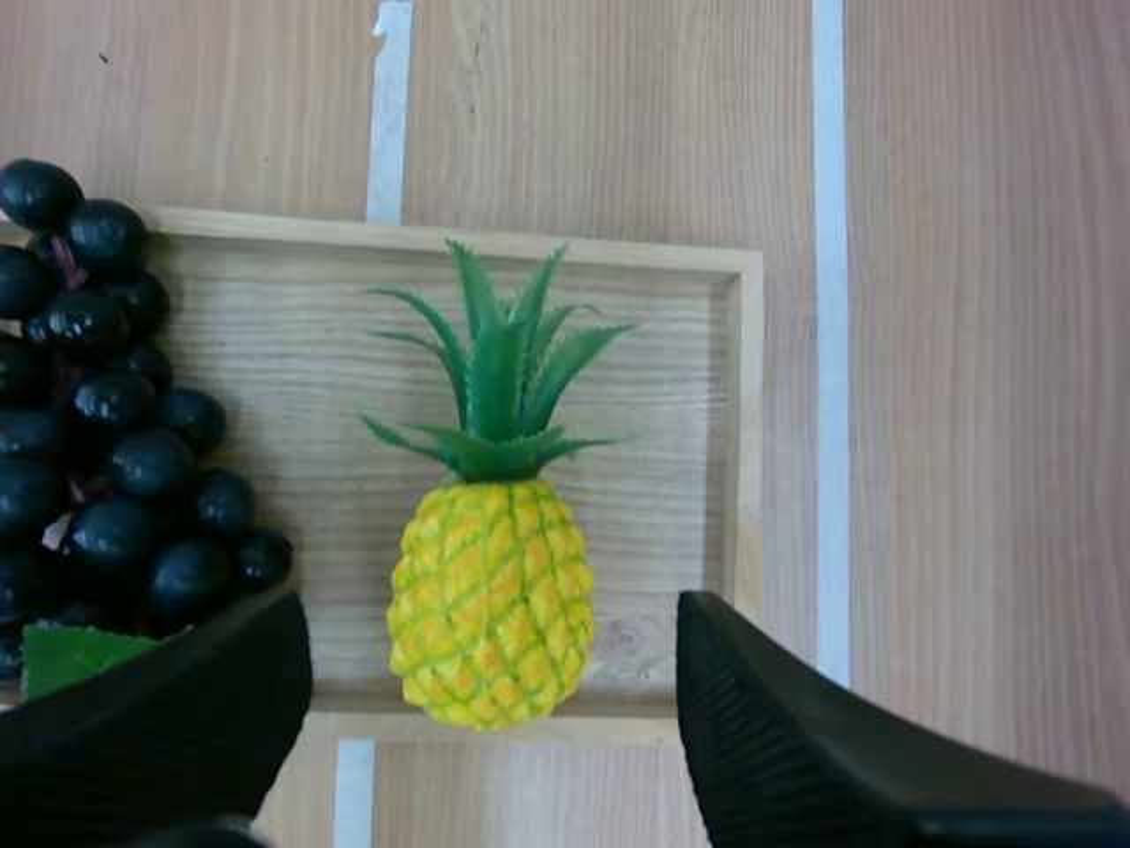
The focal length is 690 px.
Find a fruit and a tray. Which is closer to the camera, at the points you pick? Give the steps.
Fruit: pixel (41, 195), depth ≈ 19.5 cm
Tray: pixel (276, 317), depth ≈ 23.1 cm
Depths: 19.5 < 23.1
Answer: fruit
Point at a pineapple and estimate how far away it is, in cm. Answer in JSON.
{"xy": [491, 578], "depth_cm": 17.2}
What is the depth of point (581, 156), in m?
0.252
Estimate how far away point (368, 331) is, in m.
0.233
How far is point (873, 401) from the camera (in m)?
0.253
